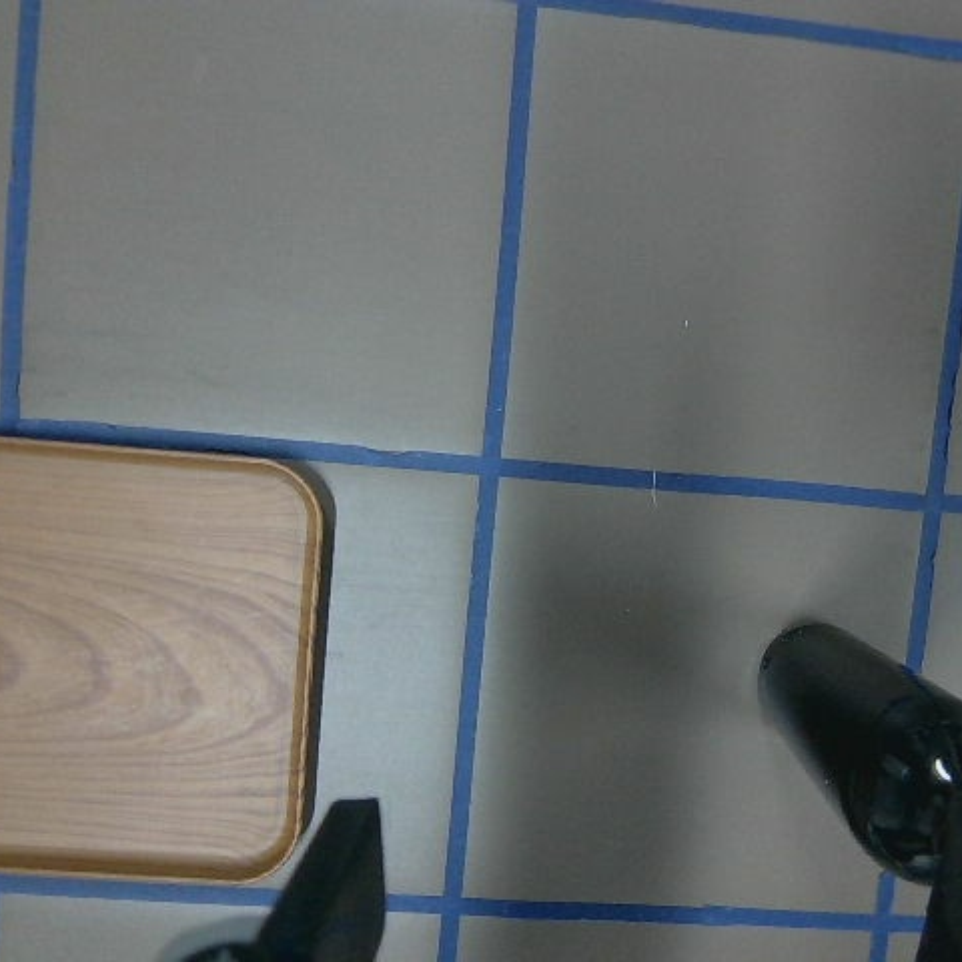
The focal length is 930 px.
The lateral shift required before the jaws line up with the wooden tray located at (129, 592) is 24.8 centimeters to the left.
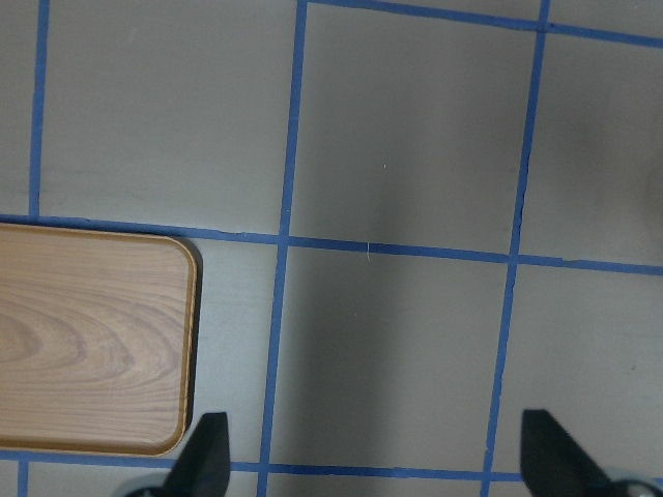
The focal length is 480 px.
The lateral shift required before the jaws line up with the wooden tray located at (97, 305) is 24.7 centimeters to the left.
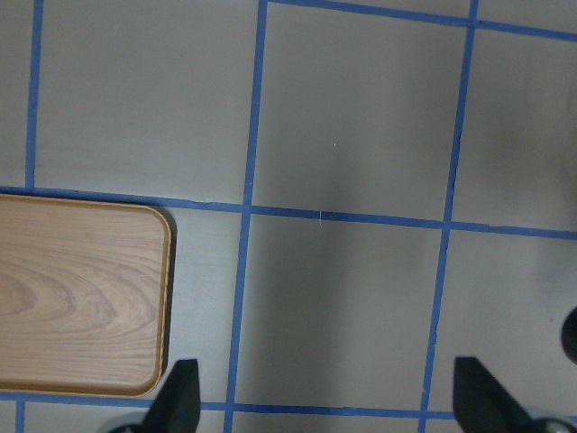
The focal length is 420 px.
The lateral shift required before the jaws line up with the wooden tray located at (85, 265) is 24.7 centimeters to the left.
